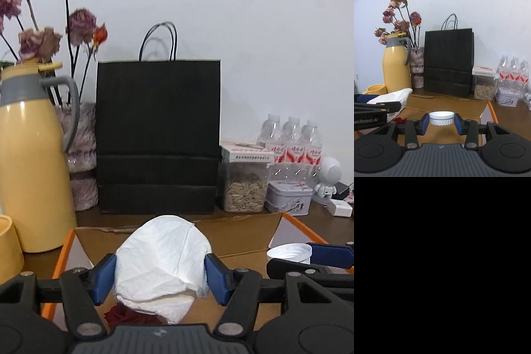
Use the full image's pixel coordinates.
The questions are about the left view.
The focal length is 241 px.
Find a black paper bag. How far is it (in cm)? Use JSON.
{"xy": [157, 134], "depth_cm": 45.2}
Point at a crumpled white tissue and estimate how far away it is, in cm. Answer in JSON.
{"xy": [164, 260], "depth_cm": 13.1}
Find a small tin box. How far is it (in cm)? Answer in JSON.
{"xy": [288, 197], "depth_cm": 48.7}
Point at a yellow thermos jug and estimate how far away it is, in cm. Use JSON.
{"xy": [32, 169], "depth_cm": 32.4}
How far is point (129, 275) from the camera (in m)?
0.13
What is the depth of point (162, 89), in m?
0.41
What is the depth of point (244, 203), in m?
0.51
